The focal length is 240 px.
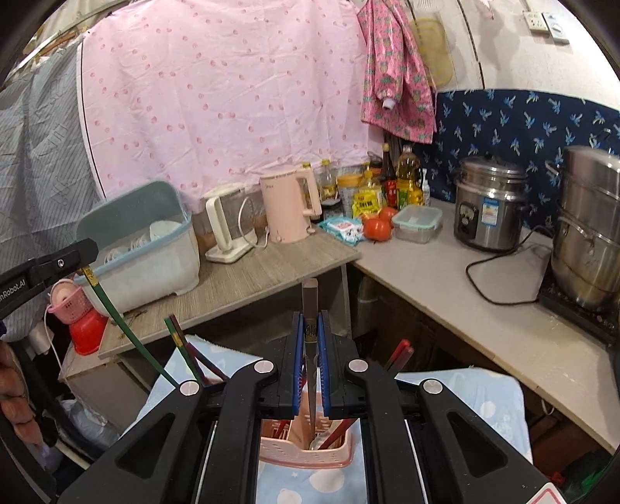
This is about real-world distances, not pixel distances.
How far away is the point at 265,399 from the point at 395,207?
994 mm

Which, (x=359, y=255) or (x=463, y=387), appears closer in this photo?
(x=463, y=387)

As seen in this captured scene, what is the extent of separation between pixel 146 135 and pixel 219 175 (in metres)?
0.315

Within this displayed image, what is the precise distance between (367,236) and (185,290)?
1.925 feet

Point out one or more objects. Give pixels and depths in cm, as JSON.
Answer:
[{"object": "dark chopstick", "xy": [310, 310], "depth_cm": 11.6}]

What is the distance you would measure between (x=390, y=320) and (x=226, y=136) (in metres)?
0.882

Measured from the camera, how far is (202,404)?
0.060 metres

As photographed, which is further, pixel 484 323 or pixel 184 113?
pixel 184 113

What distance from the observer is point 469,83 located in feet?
2.066

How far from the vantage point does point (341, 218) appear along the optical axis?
88.8 cm

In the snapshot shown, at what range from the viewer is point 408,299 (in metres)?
0.518

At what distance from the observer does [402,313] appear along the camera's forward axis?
0.757 metres

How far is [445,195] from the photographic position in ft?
3.301

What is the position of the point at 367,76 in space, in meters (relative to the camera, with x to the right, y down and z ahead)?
(0.224, -0.740, 0.737)

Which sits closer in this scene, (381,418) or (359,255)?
(381,418)

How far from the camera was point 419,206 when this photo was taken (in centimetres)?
80.2

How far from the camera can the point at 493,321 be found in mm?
382

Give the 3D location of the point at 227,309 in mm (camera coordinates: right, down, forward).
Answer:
(-204, 115, 546)
